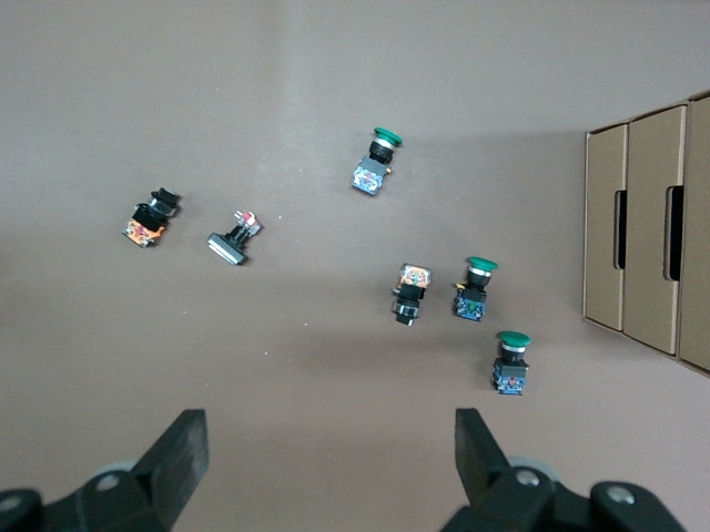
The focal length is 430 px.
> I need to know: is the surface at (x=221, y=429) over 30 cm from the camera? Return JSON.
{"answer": true}
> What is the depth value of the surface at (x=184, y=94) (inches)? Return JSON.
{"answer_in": 21.2}
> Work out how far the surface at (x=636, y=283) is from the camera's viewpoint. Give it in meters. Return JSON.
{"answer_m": 0.465}
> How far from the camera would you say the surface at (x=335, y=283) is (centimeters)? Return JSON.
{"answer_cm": 57.0}
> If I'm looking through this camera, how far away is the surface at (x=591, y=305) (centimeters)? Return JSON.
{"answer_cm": 55.6}
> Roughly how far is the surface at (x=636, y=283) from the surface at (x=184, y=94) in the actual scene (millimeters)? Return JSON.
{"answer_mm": 579}
